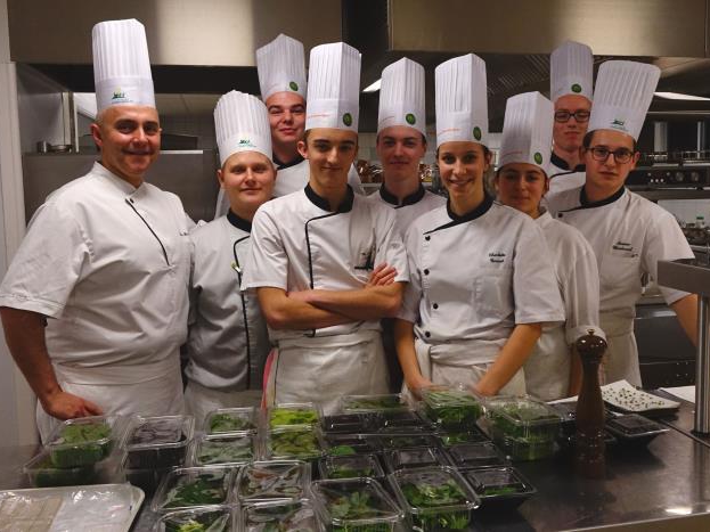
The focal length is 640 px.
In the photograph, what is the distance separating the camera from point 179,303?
205cm

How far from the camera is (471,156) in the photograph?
197 centimetres

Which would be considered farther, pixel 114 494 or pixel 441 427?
pixel 441 427

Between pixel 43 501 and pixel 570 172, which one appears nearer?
pixel 43 501

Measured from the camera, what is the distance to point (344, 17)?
2.84 metres

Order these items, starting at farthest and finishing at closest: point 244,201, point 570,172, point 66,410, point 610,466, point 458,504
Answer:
1. point 570,172
2. point 244,201
3. point 66,410
4. point 610,466
5. point 458,504

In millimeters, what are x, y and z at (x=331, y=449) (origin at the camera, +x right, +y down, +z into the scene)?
(-48, 367, 1270)

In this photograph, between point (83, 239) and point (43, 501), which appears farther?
point (83, 239)

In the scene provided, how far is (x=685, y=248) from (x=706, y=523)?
155 cm

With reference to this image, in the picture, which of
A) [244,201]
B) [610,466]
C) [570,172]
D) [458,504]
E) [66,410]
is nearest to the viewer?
[458,504]

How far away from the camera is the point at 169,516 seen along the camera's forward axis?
1023 millimetres

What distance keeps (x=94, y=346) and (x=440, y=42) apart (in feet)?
5.70

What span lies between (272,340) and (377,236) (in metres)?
0.47

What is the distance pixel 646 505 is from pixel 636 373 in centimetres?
147

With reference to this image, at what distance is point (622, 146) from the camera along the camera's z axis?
96.1 inches

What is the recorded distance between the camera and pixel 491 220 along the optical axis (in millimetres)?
2000

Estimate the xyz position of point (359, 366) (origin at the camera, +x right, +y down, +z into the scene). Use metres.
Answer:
(0.01, 0.32, 2.00)

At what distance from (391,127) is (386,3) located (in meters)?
0.53

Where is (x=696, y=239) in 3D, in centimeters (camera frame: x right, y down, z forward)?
(208, -16, 386)

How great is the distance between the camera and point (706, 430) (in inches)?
57.6

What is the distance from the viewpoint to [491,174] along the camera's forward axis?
3471 mm

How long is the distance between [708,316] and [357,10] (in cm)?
206

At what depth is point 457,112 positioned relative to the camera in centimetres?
198
